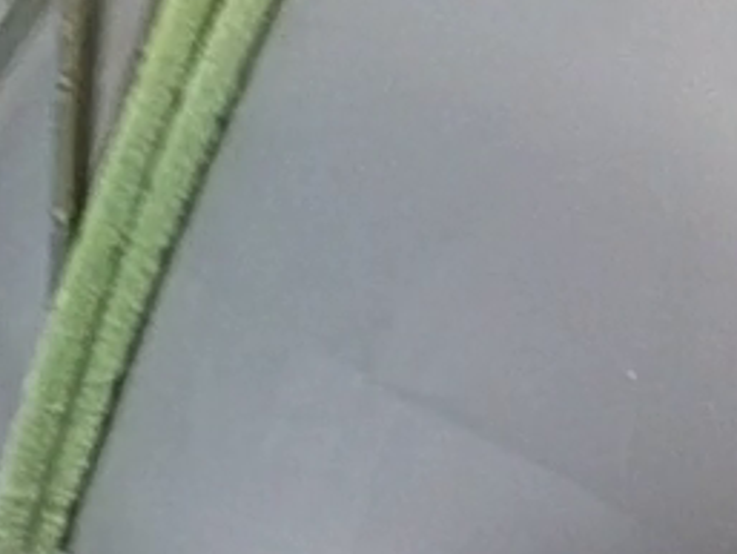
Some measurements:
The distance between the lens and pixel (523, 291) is 12.5 cm.
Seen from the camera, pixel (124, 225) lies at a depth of 14.6 cm.
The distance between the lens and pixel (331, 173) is 13.7 cm.
